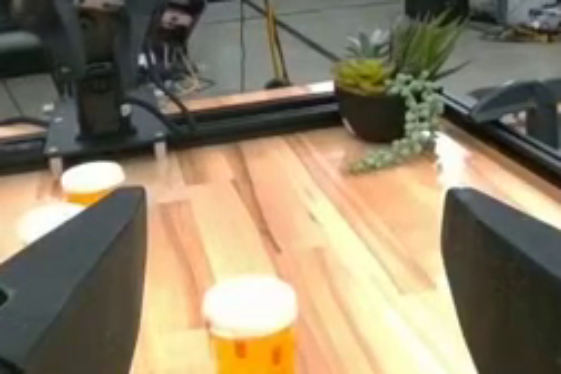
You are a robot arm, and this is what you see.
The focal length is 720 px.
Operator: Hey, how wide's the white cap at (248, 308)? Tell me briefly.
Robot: To fit around the white cap at (248, 308), the fingers should spread 4.6 centimetres.
